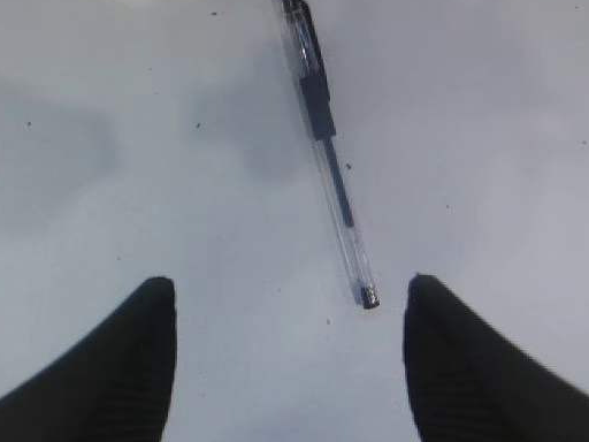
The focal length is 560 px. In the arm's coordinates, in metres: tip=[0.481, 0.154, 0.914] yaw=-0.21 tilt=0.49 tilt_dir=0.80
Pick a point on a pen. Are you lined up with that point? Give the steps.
Pen: at (307, 53)
Going straight down, the gripper lands at: (202, 248)
Error right in the picture ≈ 0.046 m
Error up in the picture ≈ 0.091 m
Picture right, in the arm's axes = (cos(yaw), sin(yaw)) = (cos(-0.21), sin(-0.21)) = (0.978, -0.208)
Picture up, in the arm's axes = (-sin(yaw), cos(yaw)) = (0.208, 0.978)
Move = error right × picture right + error up × picture up = 0.046 × (0.978, -0.208) + 0.091 × (0.208, 0.978) = (0.064, 0.079) m
Goal = tip + move = (0.481, 0.154) + (0.064, 0.079) = (0.545, 0.233) m
Distance to move = √(0.064² + 0.079²) = 0.102 m
Lined up (within 0.02 m)? 0.102 ≥ 0.02, so no
